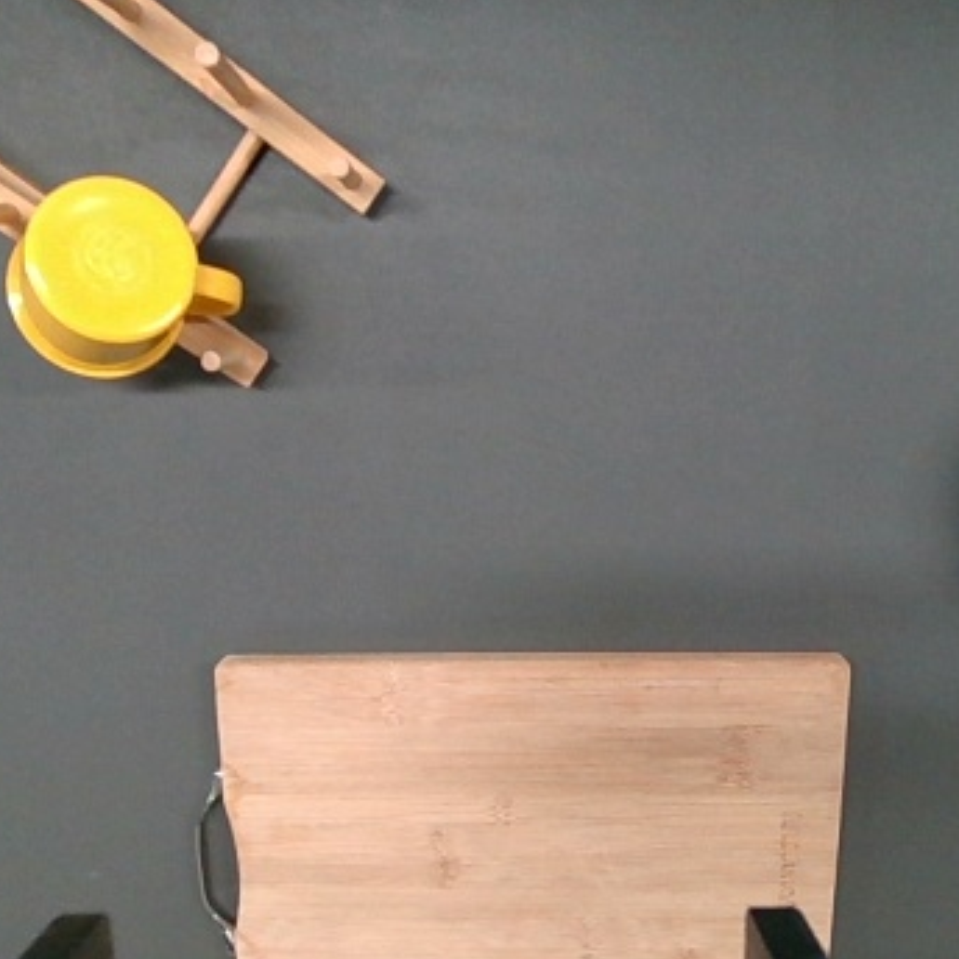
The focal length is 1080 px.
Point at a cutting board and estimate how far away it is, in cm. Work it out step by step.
Position in the image: (508, 854)
Edges: (238, 857), (834, 857)
Apparent span = 834 - 238 = 596 px
Actual span ≈ 32.4 cm
Depth = focal length · actual span / apparent span = 1080 · 32.4 / 596 = 58.7 cm
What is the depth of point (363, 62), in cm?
50.8
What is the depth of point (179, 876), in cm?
60.4
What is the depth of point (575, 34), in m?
0.50
